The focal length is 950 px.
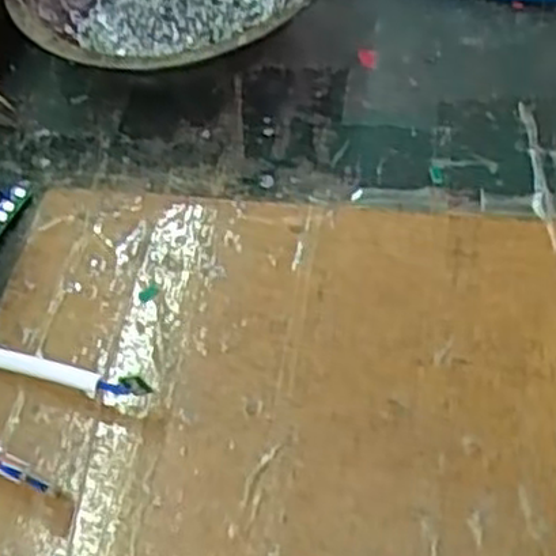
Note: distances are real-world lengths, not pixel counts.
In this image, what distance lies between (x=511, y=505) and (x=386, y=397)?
4.8 cm

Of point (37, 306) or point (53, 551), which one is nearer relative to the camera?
point (53, 551)

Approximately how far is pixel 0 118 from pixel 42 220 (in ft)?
0.194

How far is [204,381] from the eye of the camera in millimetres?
300

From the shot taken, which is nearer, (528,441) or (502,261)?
(528,441)

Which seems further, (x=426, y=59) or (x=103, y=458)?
(x=426, y=59)

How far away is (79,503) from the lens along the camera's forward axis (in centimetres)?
27.8

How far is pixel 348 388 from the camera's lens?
294 millimetres

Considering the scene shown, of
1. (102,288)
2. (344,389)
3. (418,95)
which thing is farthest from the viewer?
(418,95)

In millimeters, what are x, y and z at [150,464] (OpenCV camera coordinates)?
(-38, 56, 284)

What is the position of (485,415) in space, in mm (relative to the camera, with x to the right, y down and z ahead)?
(63, 41, 286)

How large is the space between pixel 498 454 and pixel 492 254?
74 millimetres

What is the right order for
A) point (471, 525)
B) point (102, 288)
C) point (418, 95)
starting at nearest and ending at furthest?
1. point (471, 525)
2. point (102, 288)
3. point (418, 95)

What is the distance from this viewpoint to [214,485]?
27.8cm

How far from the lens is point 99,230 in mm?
341

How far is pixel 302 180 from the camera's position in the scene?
35.1cm

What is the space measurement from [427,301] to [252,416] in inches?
2.75

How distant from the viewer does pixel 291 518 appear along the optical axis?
27.0cm

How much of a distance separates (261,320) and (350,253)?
0.040 meters

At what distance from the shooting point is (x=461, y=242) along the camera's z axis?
325 mm

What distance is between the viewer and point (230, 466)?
0.281m

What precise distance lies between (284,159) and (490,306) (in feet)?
0.323

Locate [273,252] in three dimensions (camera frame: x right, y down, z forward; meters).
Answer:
(-0.001, -0.009, 0.329)
